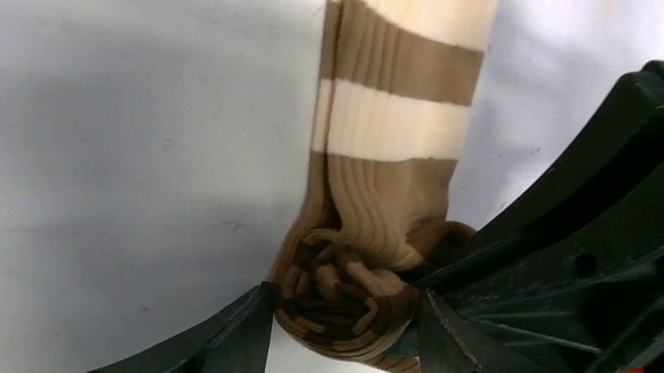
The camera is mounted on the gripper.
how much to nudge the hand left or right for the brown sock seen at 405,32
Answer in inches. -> right 0.8
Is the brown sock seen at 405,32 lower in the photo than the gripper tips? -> no
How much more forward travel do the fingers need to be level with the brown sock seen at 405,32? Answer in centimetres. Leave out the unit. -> 7.5
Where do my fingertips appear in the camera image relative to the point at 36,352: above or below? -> above
